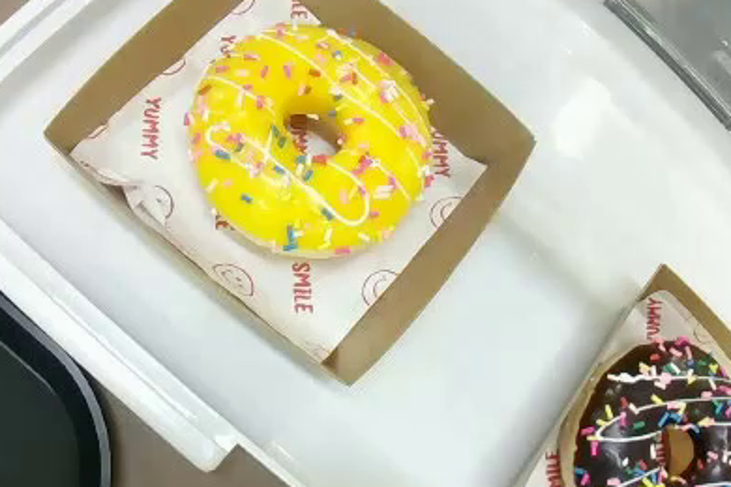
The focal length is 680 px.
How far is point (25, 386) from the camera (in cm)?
24.2
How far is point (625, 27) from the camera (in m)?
0.297
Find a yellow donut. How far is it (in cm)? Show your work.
Location: (300, 205)
Endpoints: (192, 140), (430, 140)
Span in the image = 430 - 192 = 238 px
True span ~ 8.6 cm
Distance from the camera = focal length * true span / span in the image = 680 * 8.6 / 238 = 24.6 cm
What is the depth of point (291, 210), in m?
0.229
